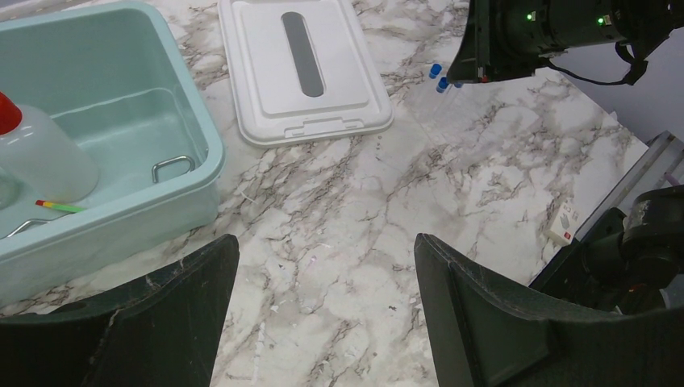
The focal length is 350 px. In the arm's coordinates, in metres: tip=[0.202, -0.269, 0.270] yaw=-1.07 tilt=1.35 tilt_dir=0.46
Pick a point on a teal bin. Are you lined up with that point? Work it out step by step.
Teal bin: pixel (93, 68)
Spot straight below the gripper: (298, 322)
Offset right in the image ~ -0.229 m
Offset up in the image ~ 0.234 m
Image right, in the arm's axes = (cos(yaw), sin(yaw)) = (cos(-1.07), sin(-1.07)) = (0.480, -0.877)
Image up, in the arm's axes = (-sin(yaw), cos(yaw)) = (0.877, 0.480)
Move = offset right * image right + offset up * image up = -0.229 * (0.480, -0.877) + 0.234 * (0.877, 0.480) = (0.095, 0.313) m
New position = tip + move = (0.202, -0.269) + (0.095, 0.313) = (0.297, 0.044) m
Distance to move = sqrt(0.095**2 + 0.313**2) = 0.327 m
Lined up (within 0.02 m)? 0.327 >= 0.02, so no
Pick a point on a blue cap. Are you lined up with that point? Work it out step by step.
Blue cap: pixel (435, 70)
Spot straight below the gripper: (298, 322)
Offset right in the image ~ 0.155 m
Offset up in the image ~ 0.298 m
Image right, in the arm's axes = (cos(yaw), sin(yaw)) = (cos(-1.07), sin(-1.07)) = (0.480, -0.877)
Image up, in the arm's axes = (-sin(yaw), cos(yaw)) = (0.877, 0.480)
Move = offset right * image right + offset up * image up = 0.155 * (0.480, -0.877) + 0.298 * (0.877, 0.480) = (0.336, 0.007) m
New position = tip + move = (0.202, -0.269) + (0.336, 0.007) = (0.538, -0.262) m
Distance to move = sqrt(0.336**2 + 0.007**2) = 0.336 m
Lined up (within 0.02 m)? 0.336 >= 0.02, so no
